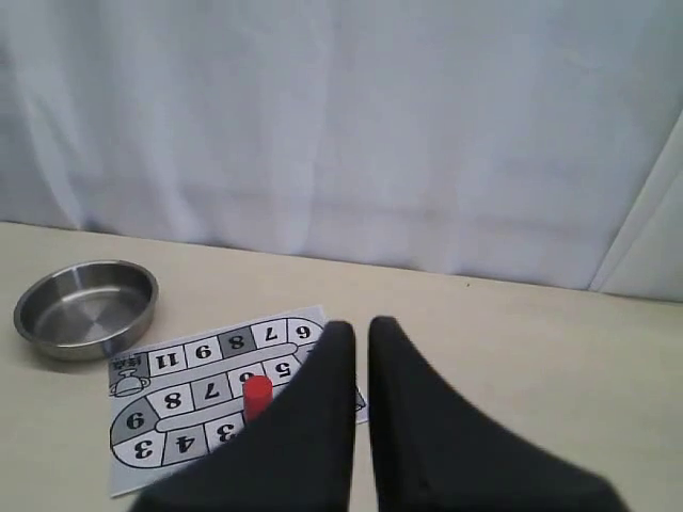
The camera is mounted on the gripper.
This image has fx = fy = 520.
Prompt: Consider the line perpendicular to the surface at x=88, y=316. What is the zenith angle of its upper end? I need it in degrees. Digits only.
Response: 1

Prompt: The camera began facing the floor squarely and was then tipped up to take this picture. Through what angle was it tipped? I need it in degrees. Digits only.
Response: 54

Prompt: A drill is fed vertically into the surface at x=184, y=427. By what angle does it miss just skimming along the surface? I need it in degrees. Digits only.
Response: 89

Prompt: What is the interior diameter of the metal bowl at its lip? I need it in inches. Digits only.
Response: 7

